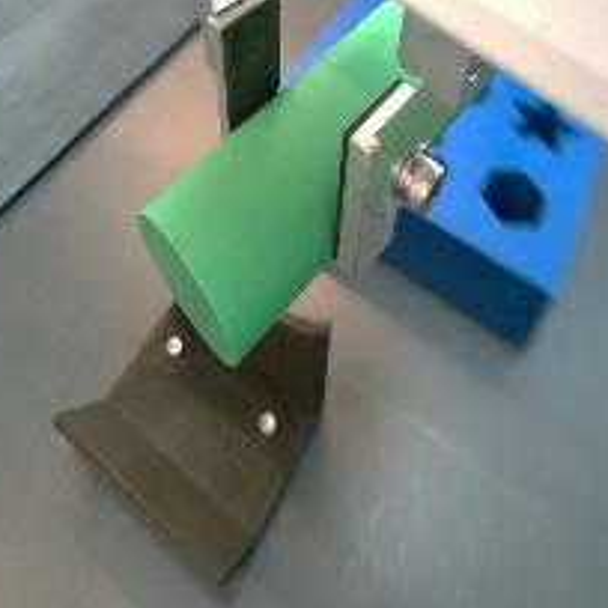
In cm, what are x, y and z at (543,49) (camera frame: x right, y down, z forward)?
(3.2, -2.6, 6.3)

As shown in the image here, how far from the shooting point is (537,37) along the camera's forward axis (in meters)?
0.063

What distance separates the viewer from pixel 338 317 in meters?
0.336

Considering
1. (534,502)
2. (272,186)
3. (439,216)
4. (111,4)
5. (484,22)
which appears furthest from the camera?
(111,4)

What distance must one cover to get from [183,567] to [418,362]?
0.584ft

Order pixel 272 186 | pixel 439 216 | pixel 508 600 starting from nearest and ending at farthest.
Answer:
1. pixel 272 186
2. pixel 508 600
3. pixel 439 216

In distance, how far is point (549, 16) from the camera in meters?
0.061

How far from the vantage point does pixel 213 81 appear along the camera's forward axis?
1.475 feet

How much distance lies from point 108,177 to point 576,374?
1.240 ft

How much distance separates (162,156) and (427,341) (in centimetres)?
25.3

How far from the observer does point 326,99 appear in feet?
0.434

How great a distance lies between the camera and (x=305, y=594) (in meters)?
0.259

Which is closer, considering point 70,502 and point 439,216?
point 70,502

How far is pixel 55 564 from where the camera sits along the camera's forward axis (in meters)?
0.260

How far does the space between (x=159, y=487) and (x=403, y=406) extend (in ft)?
0.512

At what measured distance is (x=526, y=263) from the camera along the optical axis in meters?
0.297

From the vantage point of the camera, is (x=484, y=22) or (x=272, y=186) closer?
(x=484, y=22)

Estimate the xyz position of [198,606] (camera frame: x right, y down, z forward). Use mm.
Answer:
(-58, 124, 255)

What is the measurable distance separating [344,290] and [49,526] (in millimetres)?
223

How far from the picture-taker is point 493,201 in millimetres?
320

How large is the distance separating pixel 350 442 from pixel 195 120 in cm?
26.6

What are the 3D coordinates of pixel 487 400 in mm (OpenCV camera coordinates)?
(119, 47, 311)
